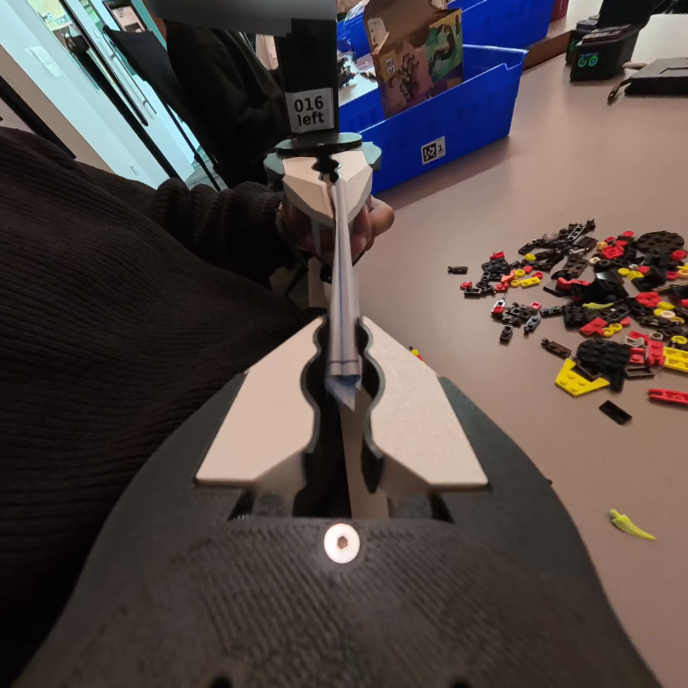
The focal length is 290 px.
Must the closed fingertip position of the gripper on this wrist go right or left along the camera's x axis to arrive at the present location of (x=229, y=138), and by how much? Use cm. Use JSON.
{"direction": "left", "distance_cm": 37.7}

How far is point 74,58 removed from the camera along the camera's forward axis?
3.128 metres

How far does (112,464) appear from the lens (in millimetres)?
162

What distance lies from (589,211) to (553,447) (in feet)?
0.943

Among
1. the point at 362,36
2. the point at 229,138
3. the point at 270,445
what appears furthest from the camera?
the point at 362,36

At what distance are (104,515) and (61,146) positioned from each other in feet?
2.403

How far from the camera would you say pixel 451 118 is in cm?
44.9

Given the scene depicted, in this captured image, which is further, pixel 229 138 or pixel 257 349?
pixel 229 138

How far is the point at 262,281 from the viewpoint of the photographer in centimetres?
41.9

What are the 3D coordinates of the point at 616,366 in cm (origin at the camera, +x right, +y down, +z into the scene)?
(20.4, 1.7, 21.6)

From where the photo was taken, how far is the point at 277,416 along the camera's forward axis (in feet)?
0.260

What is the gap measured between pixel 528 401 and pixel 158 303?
0.322m

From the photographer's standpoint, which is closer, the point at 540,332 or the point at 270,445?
the point at 270,445

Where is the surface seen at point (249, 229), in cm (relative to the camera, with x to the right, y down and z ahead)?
(-11.6, -14.0, 35.5)

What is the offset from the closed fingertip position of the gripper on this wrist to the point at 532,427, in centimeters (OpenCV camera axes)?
(14.2, 7.8, 6.5)

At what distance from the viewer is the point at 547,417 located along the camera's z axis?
0.219 meters

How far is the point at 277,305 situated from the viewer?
0.316 metres

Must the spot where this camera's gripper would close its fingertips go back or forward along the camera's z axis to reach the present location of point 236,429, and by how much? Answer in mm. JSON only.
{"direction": "back", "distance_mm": 77}

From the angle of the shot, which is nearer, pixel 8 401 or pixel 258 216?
pixel 8 401

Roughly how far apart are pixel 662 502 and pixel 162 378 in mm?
331

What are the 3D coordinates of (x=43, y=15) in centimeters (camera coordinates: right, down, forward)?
(-303.2, -331.8, 291.7)

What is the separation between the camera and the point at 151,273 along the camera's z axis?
0.262 m

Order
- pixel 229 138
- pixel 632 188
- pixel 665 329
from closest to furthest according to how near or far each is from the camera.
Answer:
pixel 665 329 → pixel 632 188 → pixel 229 138

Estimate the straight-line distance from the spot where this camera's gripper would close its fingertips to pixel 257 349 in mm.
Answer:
123

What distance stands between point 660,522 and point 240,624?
24.2cm

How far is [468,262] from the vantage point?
0.345m

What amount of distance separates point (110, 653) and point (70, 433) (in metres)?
0.176
